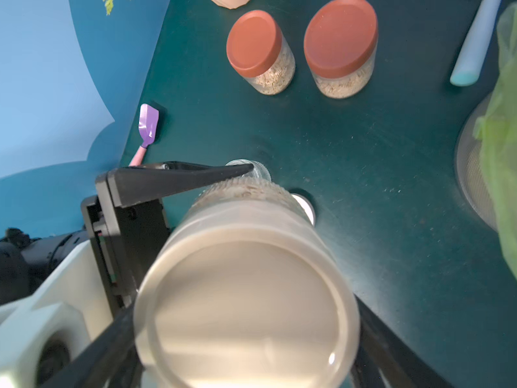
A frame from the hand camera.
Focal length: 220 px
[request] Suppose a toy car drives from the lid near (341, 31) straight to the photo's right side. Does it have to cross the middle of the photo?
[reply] No.
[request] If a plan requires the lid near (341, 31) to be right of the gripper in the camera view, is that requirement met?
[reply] Yes.
